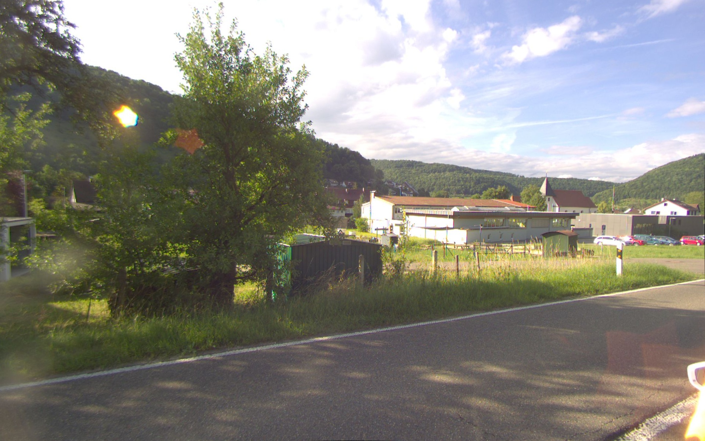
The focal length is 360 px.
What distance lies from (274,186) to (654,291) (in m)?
8.89

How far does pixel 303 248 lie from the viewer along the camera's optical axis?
860 cm

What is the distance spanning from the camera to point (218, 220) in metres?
6.03

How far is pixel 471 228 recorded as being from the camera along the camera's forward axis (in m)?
56.2

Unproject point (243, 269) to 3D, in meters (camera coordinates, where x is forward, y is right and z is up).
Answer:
(7.23, -2.23, -0.89)

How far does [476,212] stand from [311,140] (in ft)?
188

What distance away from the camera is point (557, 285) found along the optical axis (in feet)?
26.2

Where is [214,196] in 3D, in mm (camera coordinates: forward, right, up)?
(5905, -2293, 425)

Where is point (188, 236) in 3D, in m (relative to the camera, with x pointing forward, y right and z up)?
(6.10, -2.82, -0.22)

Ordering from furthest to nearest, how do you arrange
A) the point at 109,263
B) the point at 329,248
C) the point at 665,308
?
the point at 329,248, the point at 665,308, the point at 109,263

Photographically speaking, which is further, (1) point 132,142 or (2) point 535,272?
(2) point 535,272

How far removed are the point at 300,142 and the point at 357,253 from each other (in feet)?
9.09

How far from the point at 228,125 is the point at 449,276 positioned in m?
5.48

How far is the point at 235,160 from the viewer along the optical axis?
23.1 ft

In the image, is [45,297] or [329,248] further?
[45,297]

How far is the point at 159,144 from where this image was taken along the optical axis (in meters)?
6.40

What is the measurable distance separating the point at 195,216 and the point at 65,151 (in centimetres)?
198

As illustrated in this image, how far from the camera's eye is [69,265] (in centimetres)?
618

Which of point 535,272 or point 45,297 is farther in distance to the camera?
point 45,297

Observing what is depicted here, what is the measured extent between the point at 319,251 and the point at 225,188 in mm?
2906

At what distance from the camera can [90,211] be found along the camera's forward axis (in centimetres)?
677

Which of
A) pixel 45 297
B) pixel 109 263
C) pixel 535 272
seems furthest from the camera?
pixel 45 297

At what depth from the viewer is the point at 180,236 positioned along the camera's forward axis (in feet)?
17.1
